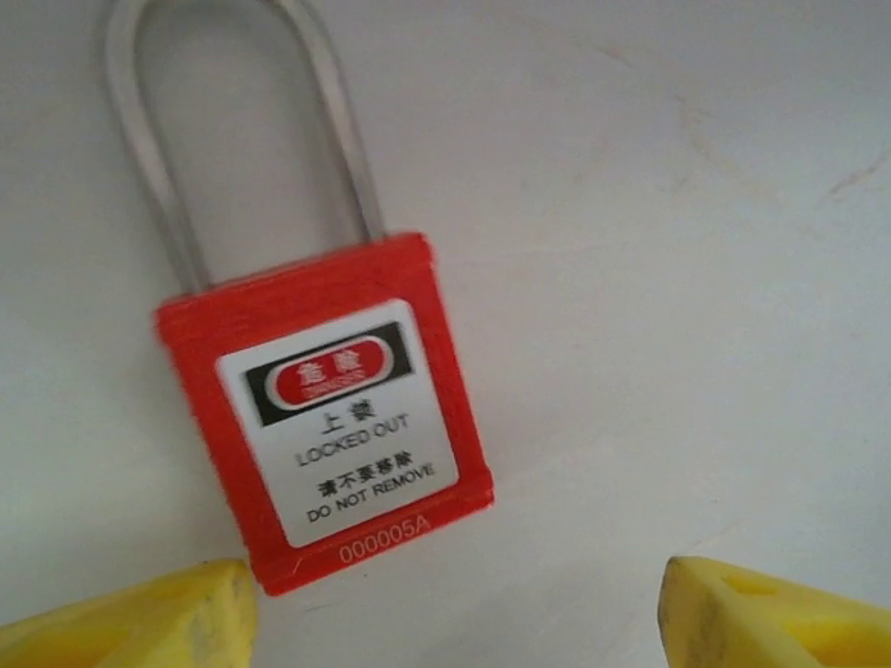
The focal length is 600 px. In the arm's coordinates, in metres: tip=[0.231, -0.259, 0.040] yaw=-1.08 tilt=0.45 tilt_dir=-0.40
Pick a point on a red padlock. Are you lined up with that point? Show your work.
Red padlock: at (318, 370)
Going straight down, the gripper lands at: (414, 530)
Offset right in the image ~ -0.020 m
Offset up in the image ~ 0.035 m
Image right, in the arm's axes = (cos(yaw), sin(yaw)) = (cos(-1.08), sin(-1.08)) = (0.471, -0.882)
Image up, in the arm's axes = (-sin(yaw), cos(yaw)) = (0.882, 0.471)
Move = offset right * image right + offset up * image up = -0.020 * (0.471, -0.882) + 0.035 * (0.882, 0.471) = (0.021, 0.034) m
Target = tip + move = (0.231, -0.259) + (0.021, 0.034) = (0.252, -0.225) m
Distance to move = sqrt(0.021**2 + 0.034**2) = 0.040 m
Lined up (within 0.02 m)? 0.040 >= 0.02, so no
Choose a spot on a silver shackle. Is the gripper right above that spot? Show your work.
Silver shackle: at (126, 23)
Going straight down, the gripper lands at: (414, 530)
Offset right in the image ~ -0.042 m
Offset up in the image ~ 0.085 m
Image right, in the arm's axes = (cos(yaw), sin(yaw)) = (cos(-1.08), sin(-1.08)) = (0.471, -0.882)
Image up, in the arm's axes = (-sin(yaw), cos(yaw)) = (0.882, 0.471)
Move = offset right * image right + offset up * image up = -0.042 * (0.471, -0.882) + 0.085 * (0.882, 0.471) = (0.055, 0.077) m
Target = tip + move = (0.231, -0.259) + (0.055, 0.077) = (0.286, -0.182) m
Distance to move = sqrt(0.055**2 + 0.077**2) = 0.095 m
Lined up (within 0.02 m)? 0.095 >= 0.02, so no
